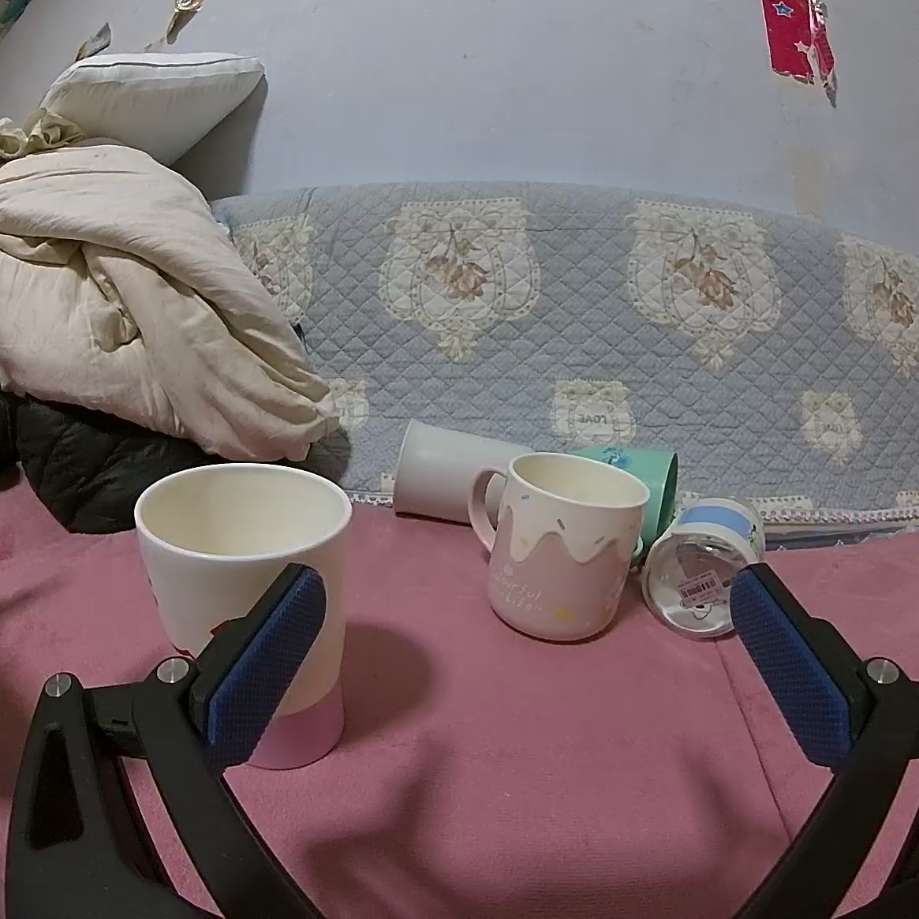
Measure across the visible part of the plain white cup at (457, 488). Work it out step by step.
True size ~ 7.2 cm
Endpoints: (450, 520), (470, 434)
Size in pixels = sqrt((470 - 450)**2 + (520 - 434)**2) = 88 px
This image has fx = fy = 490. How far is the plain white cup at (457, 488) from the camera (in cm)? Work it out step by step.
Distance from the camera = focal length * true size / size in pixels = 490 * 7.2 / 88 = 40.1 cm
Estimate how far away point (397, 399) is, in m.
0.533
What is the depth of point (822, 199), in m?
0.569
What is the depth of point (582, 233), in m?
0.534
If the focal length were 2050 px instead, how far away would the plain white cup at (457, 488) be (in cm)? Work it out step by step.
Distance from the camera = focal length * true size / size in pixels = 2050 * 7.2 / 88 = 167.7 cm
